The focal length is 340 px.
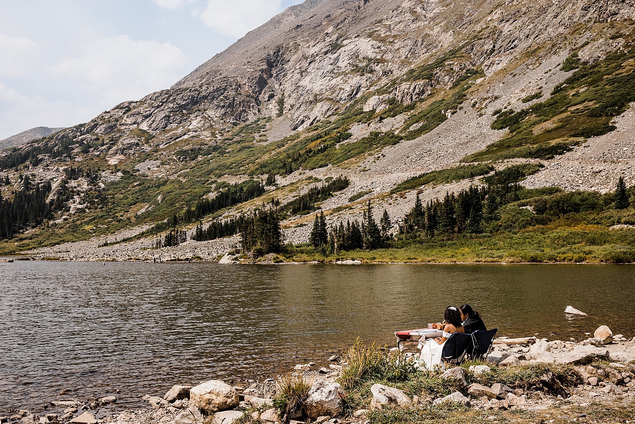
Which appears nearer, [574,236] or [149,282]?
[149,282]

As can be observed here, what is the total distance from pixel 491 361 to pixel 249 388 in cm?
934

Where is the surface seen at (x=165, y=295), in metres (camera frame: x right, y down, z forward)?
(-16.74, 9.18, 37.08)

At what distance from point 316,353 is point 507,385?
9161 mm

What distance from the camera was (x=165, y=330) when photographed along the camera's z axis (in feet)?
72.7

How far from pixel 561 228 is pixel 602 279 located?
101ft

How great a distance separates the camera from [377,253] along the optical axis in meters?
76.9

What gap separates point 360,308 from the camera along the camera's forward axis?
27593 mm

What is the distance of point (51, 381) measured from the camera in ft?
45.9

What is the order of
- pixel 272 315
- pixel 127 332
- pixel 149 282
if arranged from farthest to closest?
pixel 149 282 > pixel 272 315 > pixel 127 332

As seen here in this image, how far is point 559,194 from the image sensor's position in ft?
243

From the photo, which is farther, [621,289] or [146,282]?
[146,282]

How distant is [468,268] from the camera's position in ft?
177

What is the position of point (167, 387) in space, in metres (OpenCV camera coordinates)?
(-5.92, 6.91, 13.25)

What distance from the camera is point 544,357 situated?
12336mm

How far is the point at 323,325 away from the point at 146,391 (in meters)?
12.0

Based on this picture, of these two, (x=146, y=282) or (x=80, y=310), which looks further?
(x=146, y=282)

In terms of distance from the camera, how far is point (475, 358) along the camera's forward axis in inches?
510

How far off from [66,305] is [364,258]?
5479 centimetres

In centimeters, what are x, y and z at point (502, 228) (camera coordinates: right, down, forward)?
(3877, 353, 7306)

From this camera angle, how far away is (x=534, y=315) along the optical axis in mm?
24021

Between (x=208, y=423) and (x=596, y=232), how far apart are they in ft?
231

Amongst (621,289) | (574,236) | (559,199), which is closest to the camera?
(621,289)
